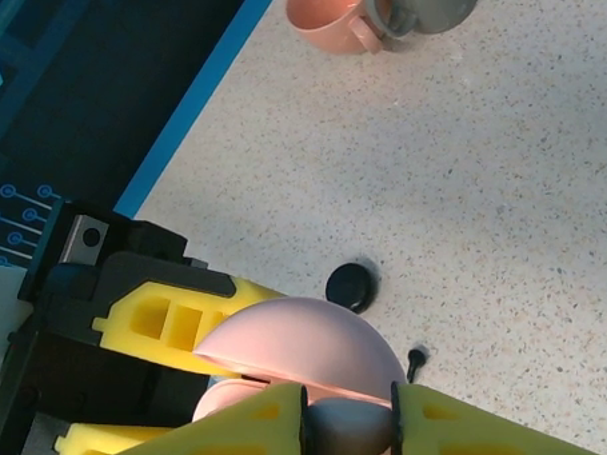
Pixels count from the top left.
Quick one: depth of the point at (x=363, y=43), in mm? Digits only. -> 516
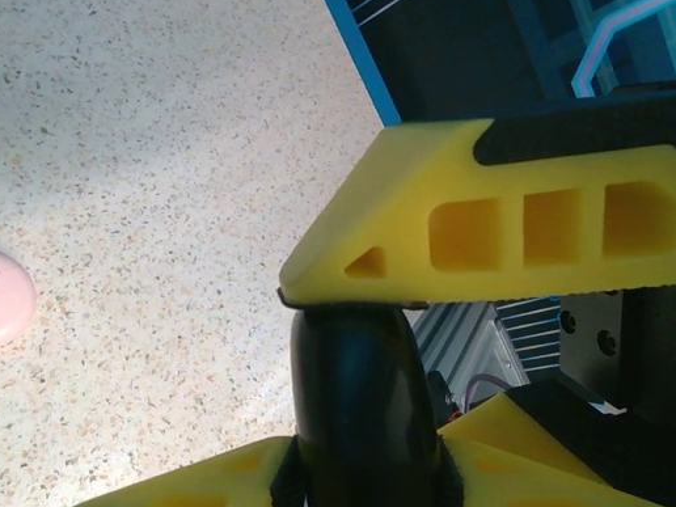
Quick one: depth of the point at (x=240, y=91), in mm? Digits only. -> 440
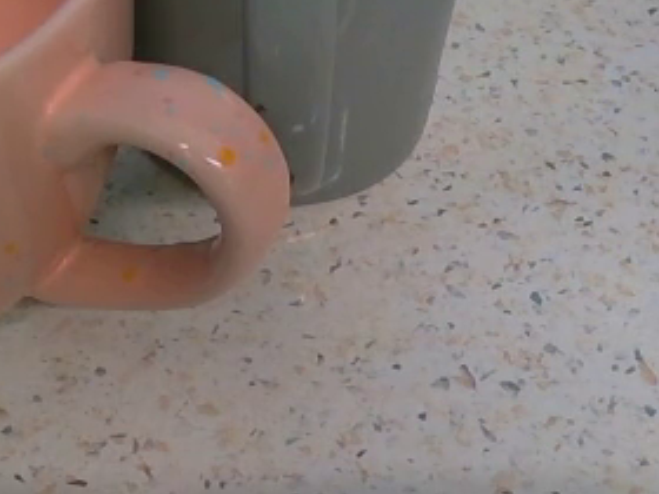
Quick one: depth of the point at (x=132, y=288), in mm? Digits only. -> 171
